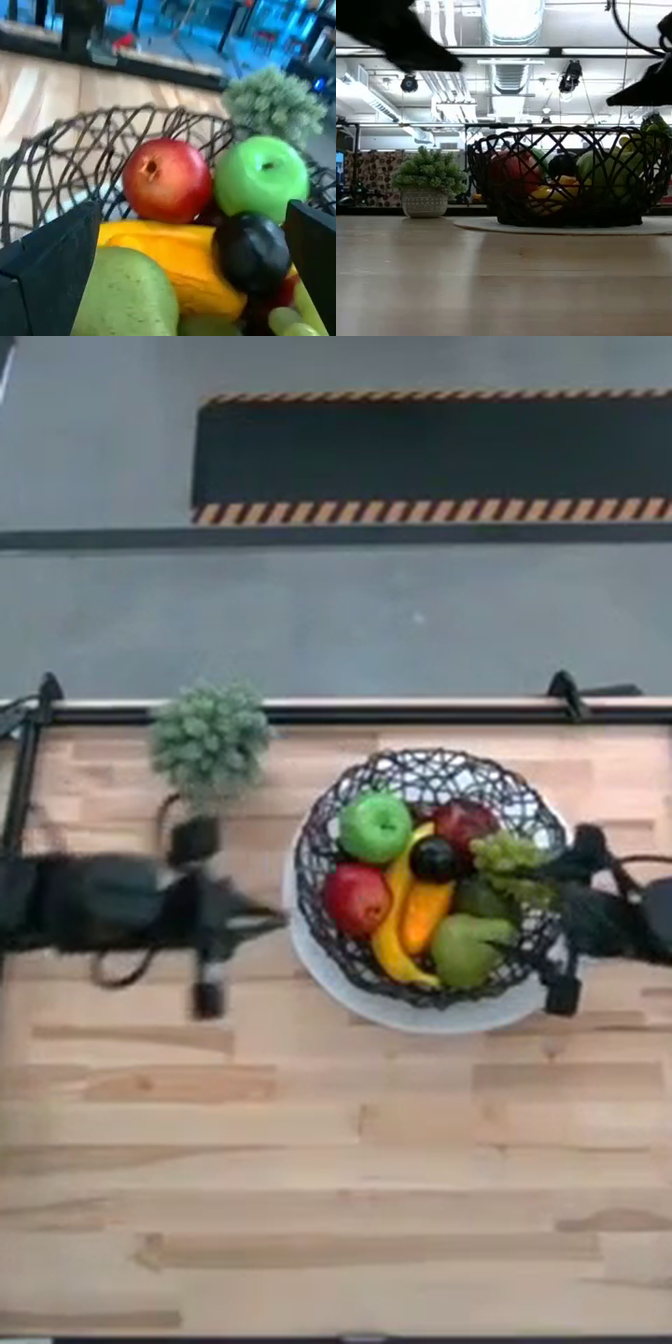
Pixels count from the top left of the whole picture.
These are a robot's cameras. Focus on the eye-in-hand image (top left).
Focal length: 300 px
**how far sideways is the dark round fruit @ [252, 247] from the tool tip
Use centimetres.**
4.5 to the right

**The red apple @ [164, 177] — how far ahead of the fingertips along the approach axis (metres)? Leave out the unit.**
0.127

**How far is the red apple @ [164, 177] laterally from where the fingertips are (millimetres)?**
15 to the left

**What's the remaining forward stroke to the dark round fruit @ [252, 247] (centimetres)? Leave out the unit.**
7.5

